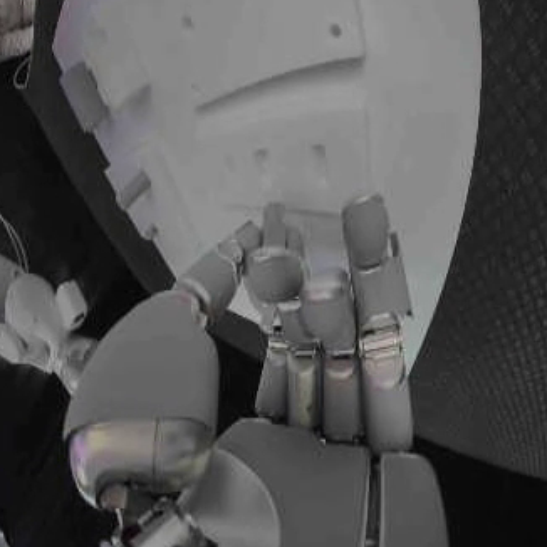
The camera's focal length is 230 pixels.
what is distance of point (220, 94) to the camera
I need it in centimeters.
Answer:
11.9 centimeters
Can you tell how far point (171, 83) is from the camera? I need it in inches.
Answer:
5.2 inches
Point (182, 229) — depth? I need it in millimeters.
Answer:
233 millimeters
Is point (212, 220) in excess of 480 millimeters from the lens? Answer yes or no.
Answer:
no
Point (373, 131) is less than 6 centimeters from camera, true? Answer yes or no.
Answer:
no
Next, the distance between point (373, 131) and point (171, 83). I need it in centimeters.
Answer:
13.6 centimeters
